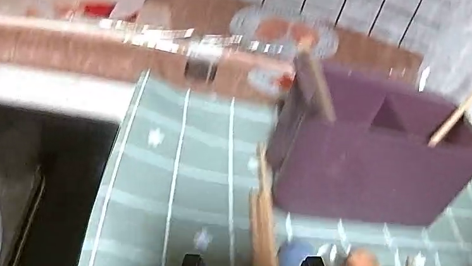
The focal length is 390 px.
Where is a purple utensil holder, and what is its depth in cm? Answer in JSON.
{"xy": [369, 166], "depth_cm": 29.6}
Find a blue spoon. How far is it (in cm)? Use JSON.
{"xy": [292, 251], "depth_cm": 28.7}
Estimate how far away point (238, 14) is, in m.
0.378
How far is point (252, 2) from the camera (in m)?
0.370
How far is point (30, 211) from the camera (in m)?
0.250
